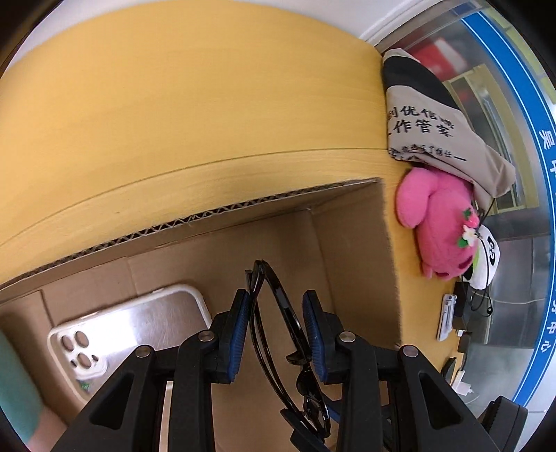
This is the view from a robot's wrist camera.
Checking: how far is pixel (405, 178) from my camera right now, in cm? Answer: 28.6cm.
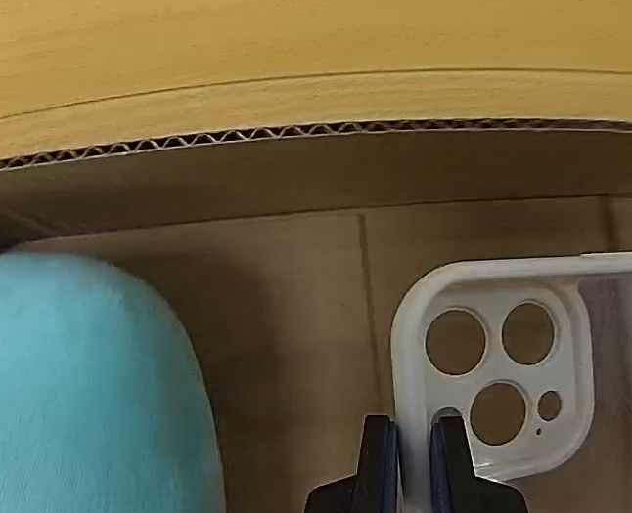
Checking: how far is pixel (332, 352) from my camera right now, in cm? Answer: 20.1cm.
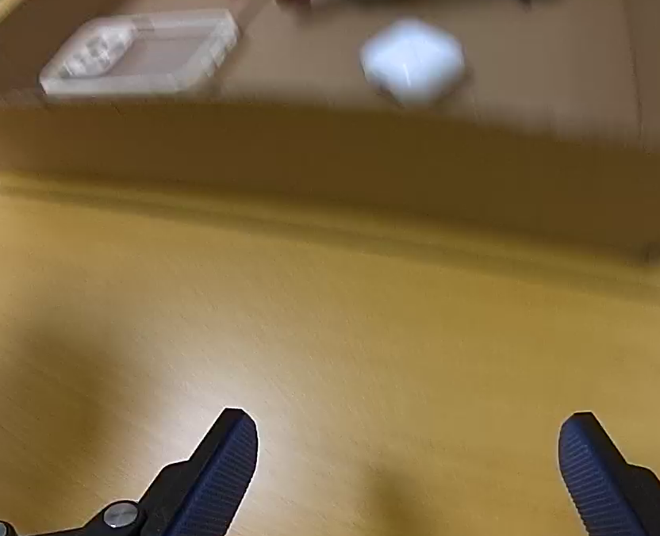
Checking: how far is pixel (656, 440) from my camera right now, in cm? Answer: 13.6cm.
